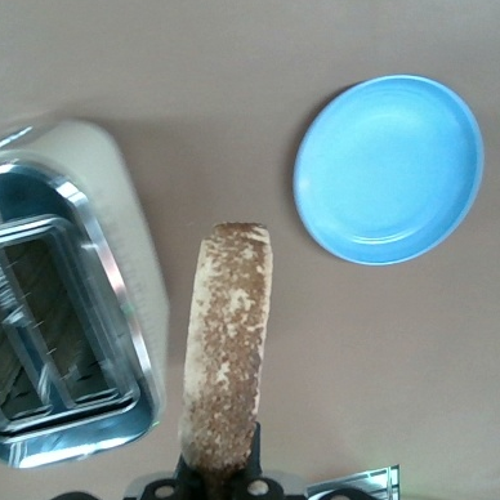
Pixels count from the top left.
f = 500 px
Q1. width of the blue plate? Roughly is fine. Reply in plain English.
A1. About 20 centimeters, judging by the image.

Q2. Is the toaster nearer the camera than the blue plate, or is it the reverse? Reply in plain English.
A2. The toaster sits closer.

